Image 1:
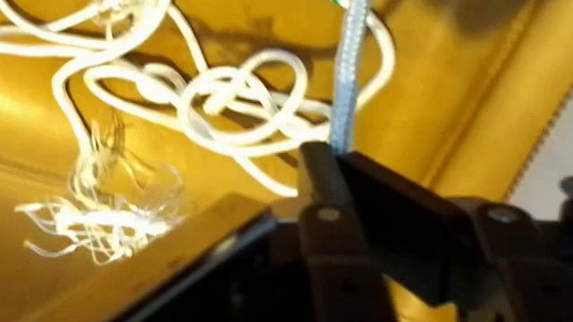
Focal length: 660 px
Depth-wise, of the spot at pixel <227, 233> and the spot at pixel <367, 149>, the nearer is the spot at pixel <227, 233>.
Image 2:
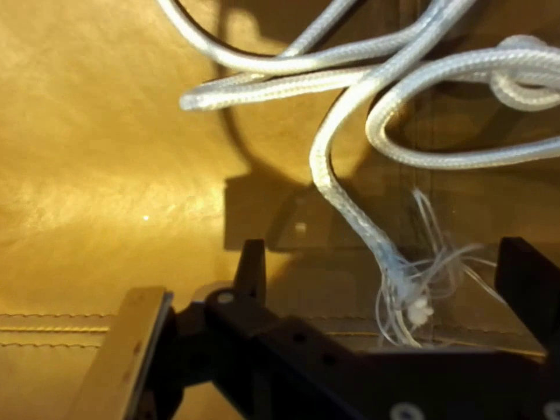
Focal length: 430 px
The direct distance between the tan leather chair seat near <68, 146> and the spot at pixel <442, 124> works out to 15 cm.
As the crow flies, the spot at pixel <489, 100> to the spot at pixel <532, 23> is 3 cm.
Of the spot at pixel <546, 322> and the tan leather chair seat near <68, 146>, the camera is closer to the spot at pixel <546, 322>.
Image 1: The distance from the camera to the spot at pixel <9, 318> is 40 cm.
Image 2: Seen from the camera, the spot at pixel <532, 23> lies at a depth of 13 cm.
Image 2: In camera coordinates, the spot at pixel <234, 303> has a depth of 11 cm.
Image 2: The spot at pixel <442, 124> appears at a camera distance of 15 cm.
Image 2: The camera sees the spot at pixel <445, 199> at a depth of 16 cm.
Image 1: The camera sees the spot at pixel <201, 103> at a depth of 41 cm.
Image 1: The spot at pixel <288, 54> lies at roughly 38 cm from the camera.
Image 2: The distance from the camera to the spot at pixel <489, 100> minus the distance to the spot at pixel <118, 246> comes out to -5 cm.
